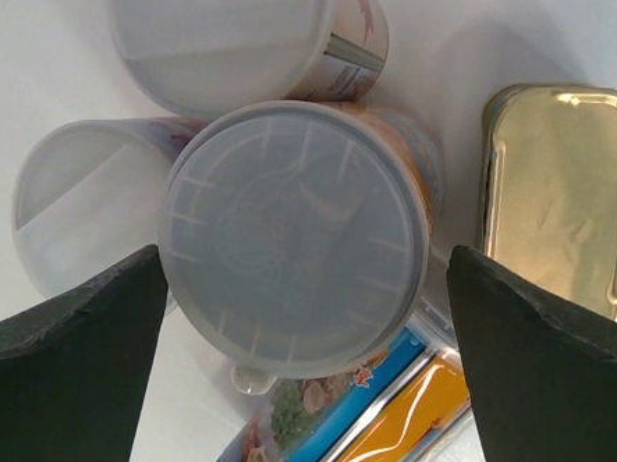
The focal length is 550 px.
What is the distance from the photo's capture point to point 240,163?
0.412 ft

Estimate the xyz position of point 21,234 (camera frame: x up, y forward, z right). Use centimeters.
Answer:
(-0.1, 17.2, -9.1)

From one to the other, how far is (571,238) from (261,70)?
0.13 meters

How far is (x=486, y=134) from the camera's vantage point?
0.23 meters

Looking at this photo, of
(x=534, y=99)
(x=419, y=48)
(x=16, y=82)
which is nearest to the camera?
(x=534, y=99)

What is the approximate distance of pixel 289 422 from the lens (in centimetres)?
23.8

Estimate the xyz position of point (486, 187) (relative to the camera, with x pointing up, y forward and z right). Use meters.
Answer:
(0.017, 0.202, 0.067)

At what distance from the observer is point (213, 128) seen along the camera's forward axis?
0.413ft

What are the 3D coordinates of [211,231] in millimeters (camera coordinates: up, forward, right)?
(0, 132, -23)

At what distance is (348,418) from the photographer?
0.725 ft

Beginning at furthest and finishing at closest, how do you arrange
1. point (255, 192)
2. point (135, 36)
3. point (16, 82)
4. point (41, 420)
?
1. point (16, 82)
2. point (135, 36)
3. point (255, 192)
4. point (41, 420)

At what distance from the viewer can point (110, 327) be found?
10.7 centimetres

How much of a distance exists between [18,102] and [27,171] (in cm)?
16.5

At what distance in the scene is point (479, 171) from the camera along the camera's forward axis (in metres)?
0.25

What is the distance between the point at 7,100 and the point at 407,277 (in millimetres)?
282

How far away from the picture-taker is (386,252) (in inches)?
4.79

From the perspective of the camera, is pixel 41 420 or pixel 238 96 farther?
pixel 238 96

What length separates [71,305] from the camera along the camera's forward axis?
3.96 inches

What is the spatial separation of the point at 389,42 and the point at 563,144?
0.311 ft

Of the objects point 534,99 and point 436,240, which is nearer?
point 534,99

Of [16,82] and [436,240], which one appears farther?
[16,82]

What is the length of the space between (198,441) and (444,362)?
0.18 meters

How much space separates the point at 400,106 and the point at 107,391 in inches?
7.36
